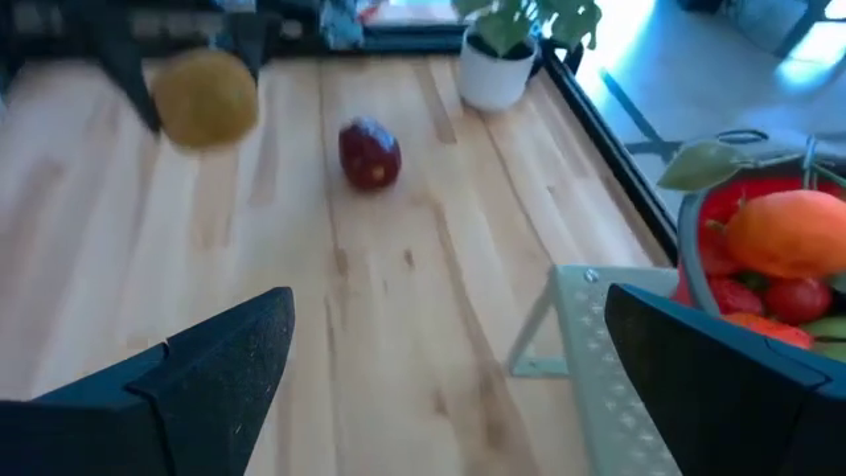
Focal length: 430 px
The separation between the fingertips and the red fruit located at 797,298 measures 17.6 centimeters.
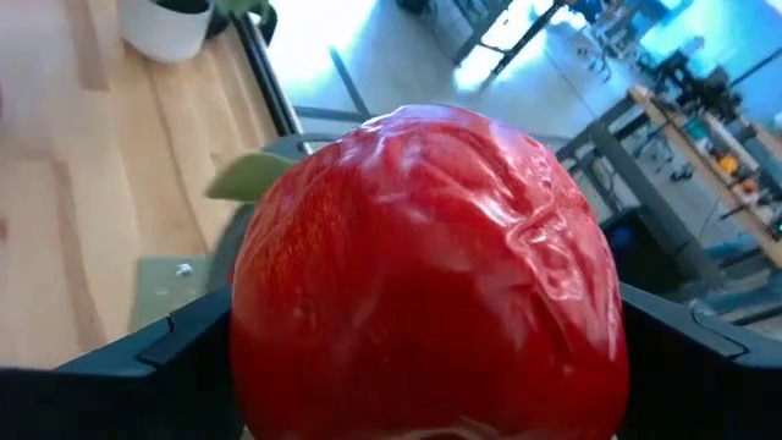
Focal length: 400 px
The separation between the fingertips and the red fruit located at 428,315 measures 4.9 centimeters.
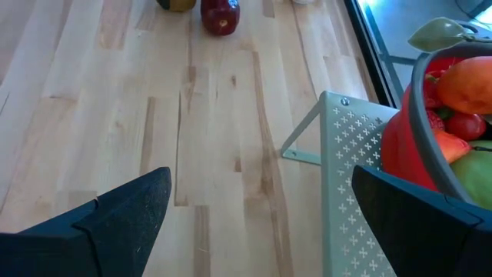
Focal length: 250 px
The separation between the fingertips and the fruit bowl located at 419,165 measures 12.1 centimeters.
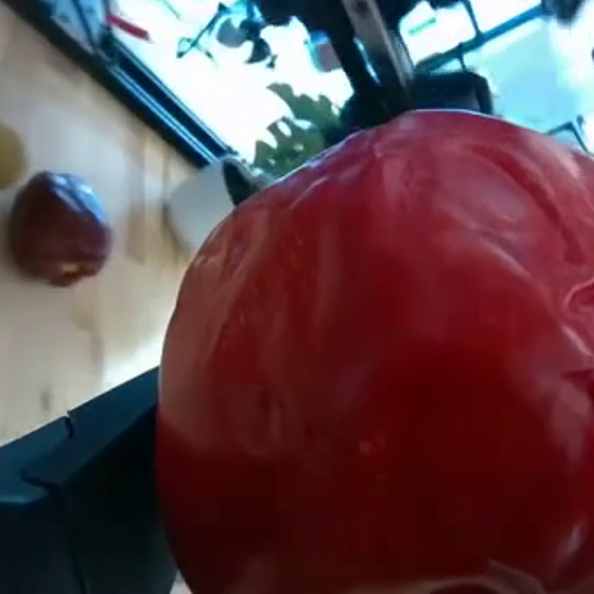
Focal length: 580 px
The separation between the fingertips and the red fruit located at 441,415 measures 4.9 centimeters.
